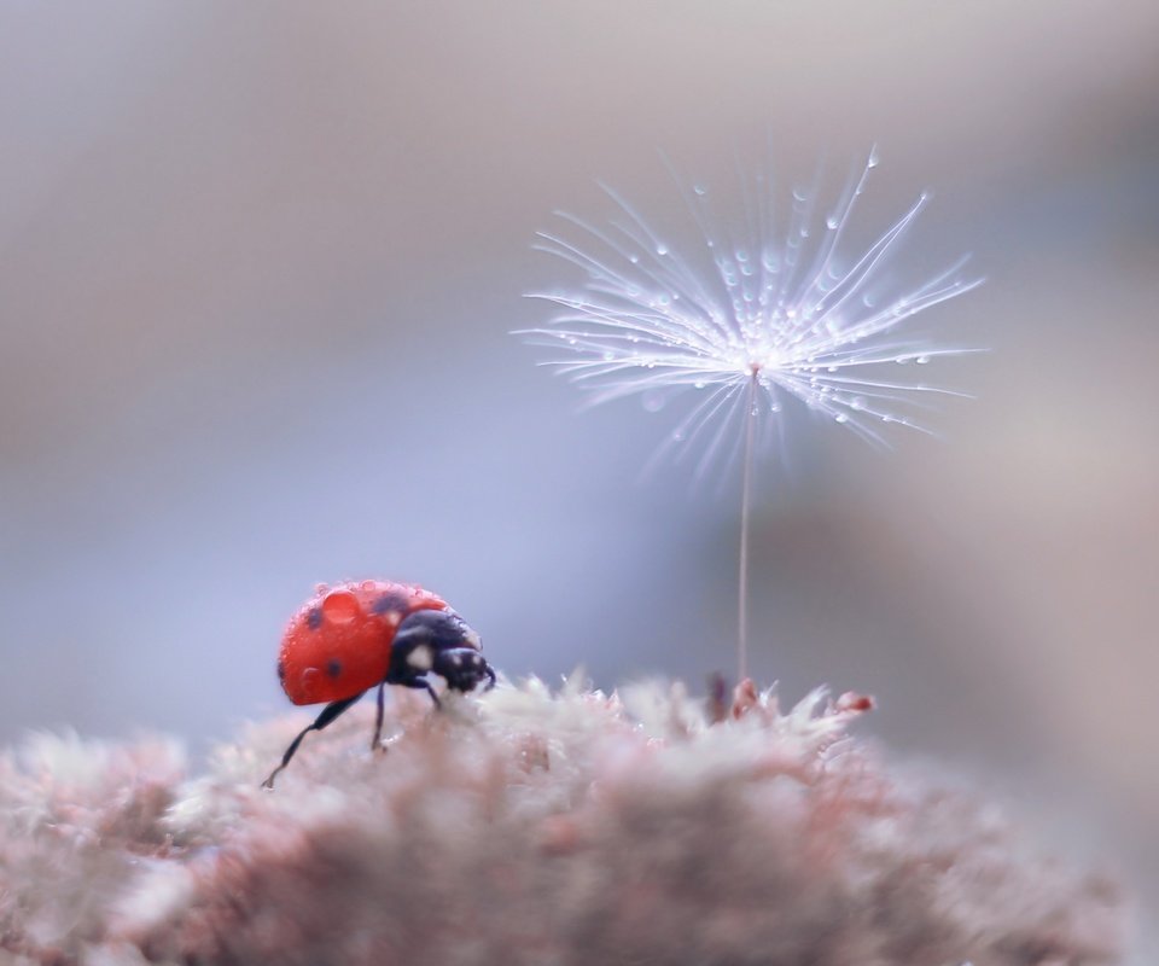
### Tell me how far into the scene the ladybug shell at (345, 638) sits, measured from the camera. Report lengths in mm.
52 mm

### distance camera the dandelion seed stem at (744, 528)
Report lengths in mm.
51 mm

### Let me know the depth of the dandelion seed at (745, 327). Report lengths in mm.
56 mm

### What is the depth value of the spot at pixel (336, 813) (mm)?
42 mm

